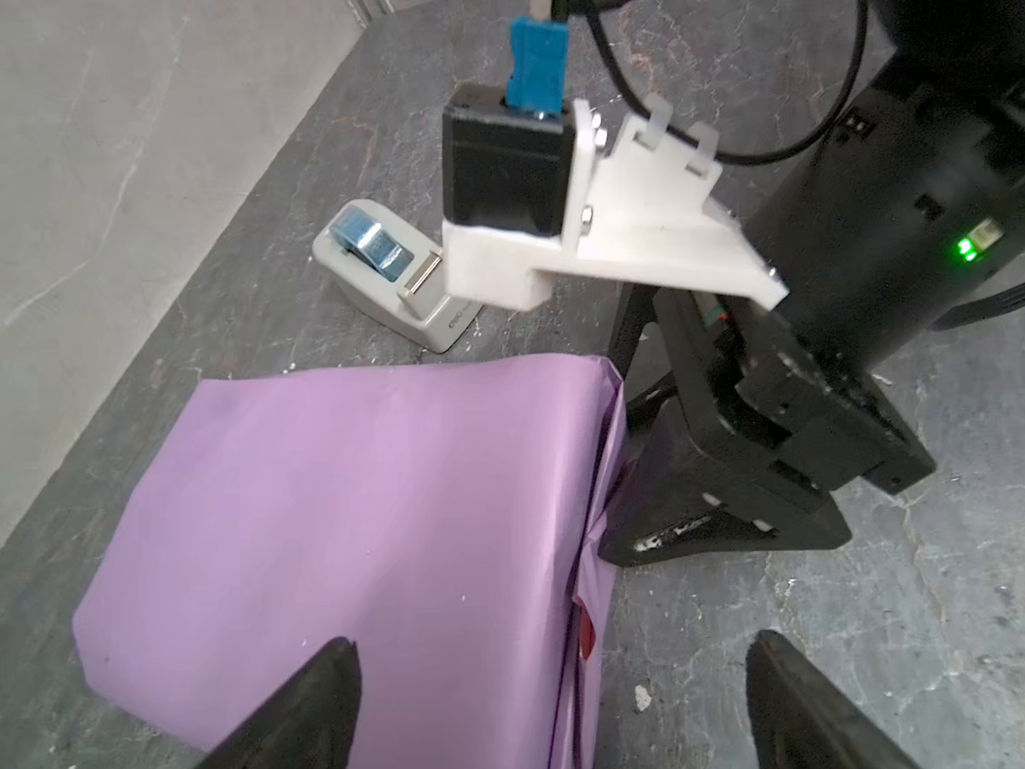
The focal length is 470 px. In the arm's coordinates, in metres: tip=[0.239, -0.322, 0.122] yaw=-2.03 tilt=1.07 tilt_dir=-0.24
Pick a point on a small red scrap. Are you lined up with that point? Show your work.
Small red scrap: pixel (587, 633)
Where the gripper would land if lowered straight down: (658, 691)
Error right in the image ≈ -0.011 m
Error up in the image ≈ 0.013 m
Image right, in the arm's axes = (cos(yaw), sin(yaw)) = (cos(-2.03), sin(-2.03)) = (-0.443, -0.896)
Image up, in the arm's axes = (-sin(yaw), cos(yaw)) = (0.896, -0.443)
Move = error right × image right + error up × image up = -0.011 × (-0.443, -0.896) + 0.013 × (0.896, -0.443) = (0.017, 0.004) m
Goal = tip + move = (0.239, -0.322) + (0.017, 0.004) = (0.256, -0.318) m
Length of the move = √(0.017² + 0.004²) = 0.017 m
Lined up (within 0.02 m)? 0.017 < 0.02, so yes
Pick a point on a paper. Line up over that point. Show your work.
Paper: pixel (355, 512)
Where the gripper would land if lowered straight down: (658, 691)
Error right in the image ≈ -0.086 m
Error up in the image ≈ 0.051 m
Image right, in the arm's axes = (cos(yaw), sin(yaw)) = (cos(-2.03), sin(-2.03)) = (-0.443, -0.896)
Image up, in the arm's axes = (-sin(yaw), cos(yaw)) = (0.896, -0.443)
Move = error right × image right + error up × image up = -0.086 × (-0.443, -0.896) + 0.051 × (0.896, -0.443) = (0.084, 0.054) m
Goal = tip + move = (0.239, -0.322) + (0.084, 0.054) = (0.323, -0.268) m
Length of the move = √(0.084² + 0.054²) = 0.100 m
Lined up before the move (within 0.02 m)? 0.100 ≥ 0.02, so no
